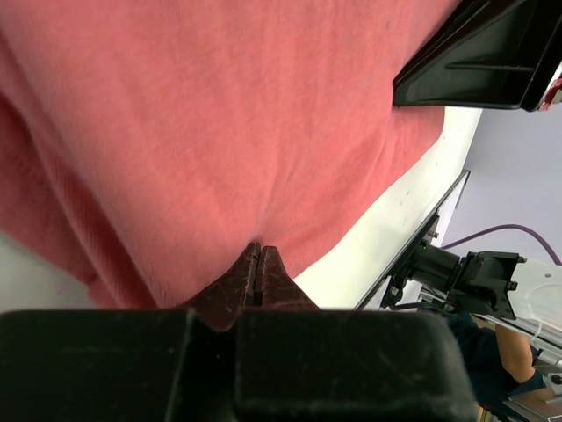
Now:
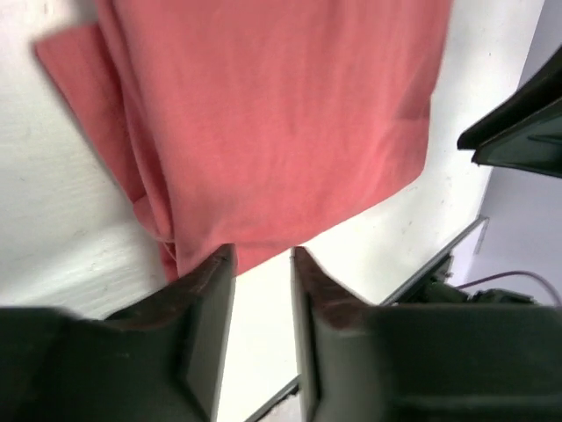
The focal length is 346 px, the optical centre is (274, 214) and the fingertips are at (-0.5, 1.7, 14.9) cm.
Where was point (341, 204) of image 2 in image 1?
[361, 200]
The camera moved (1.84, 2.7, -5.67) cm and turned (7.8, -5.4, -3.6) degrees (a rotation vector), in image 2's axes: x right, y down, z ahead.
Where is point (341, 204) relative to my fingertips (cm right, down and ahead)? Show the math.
In image 1: (361, 200)
Lens distortion: small
Corrected for the turn = (361, 200) rotated by (-7.8, 5.4, 3.6) degrees = (396, 254)
Parallax in x = 396 - 341 = 55 px
Pixels from centre = 396 - 274 = 122 px
Depth = (focal length * move right - pixels from centre * move ahead) / parallax = (346 * 1.84 - 122 * (-5.67)) / 55 = (636.64 - (-691.74)) / 55 = 1328.38 / 55 = 24.2 cm
Right of the camera = (x - centre x) * depth / focal length = (341 - 274) * 24.2 / 346 = 4.7 cm
Down from the camera = (y - centre y) * depth / focal length = (204 - 214) * 24.2 / 346 = -0.7 cm
From the fingertips = (right, down, depth) - fingertips = (4.7, -0.7, 24.2) - (-0.5, 1.7, 14.9) = (5.2, -2.4, 9.3) cm
Between the fingers? no
